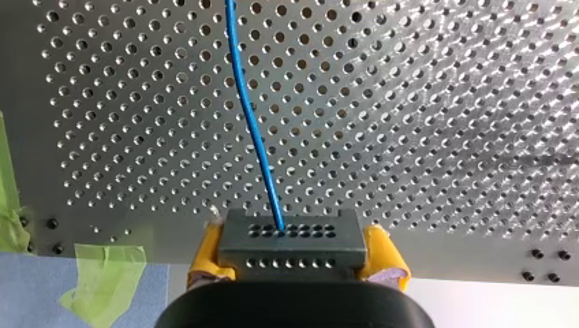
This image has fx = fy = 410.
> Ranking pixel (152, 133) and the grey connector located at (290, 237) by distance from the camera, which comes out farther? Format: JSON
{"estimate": "pixel (152, 133)"}
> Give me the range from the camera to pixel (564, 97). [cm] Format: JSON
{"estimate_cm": 36.5}
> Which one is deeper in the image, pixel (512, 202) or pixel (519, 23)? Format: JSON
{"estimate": "pixel (512, 202)"}
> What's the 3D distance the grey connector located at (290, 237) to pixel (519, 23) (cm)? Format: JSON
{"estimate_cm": 31.9}
